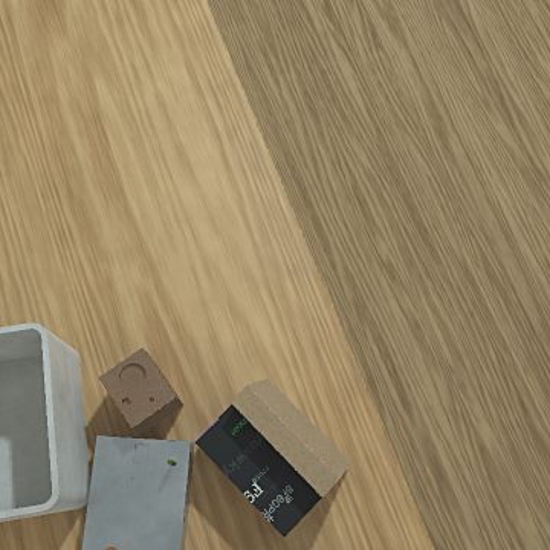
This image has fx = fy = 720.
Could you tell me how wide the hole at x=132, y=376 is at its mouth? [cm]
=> 2.6 centimeters
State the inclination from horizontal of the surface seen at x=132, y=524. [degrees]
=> 0 degrees
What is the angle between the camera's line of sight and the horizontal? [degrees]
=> 73 degrees
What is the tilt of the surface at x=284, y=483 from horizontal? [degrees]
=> 0 degrees
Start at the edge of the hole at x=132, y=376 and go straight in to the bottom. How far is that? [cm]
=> 0.4 centimeters
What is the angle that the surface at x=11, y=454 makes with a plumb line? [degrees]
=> 90 degrees
